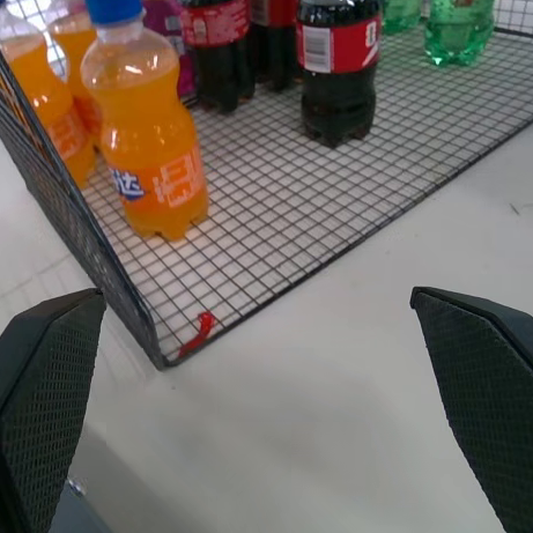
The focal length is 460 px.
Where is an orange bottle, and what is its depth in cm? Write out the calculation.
Position in the image: (149, 146)
Edges: (103, 121), (179, 103)
Size in the image = √((179 − 103)² + (121 − 103)²) = 78 px
Physical size ≈ 4.8 cm
Depth = focal length × physical size / size in the image = 460 × 4.8 / 78 = 28.3 cm
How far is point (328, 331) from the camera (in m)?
0.246
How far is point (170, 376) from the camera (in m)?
0.242
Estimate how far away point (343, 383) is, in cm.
22.3
